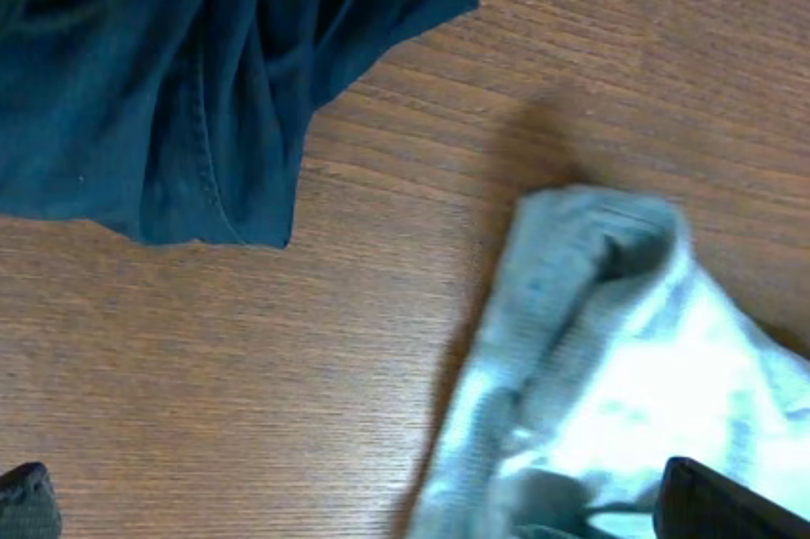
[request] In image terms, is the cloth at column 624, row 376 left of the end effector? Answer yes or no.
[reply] No.
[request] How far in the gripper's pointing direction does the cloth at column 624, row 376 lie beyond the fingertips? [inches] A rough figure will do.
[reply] 4 inches.
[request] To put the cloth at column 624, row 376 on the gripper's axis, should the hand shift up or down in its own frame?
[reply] Down.
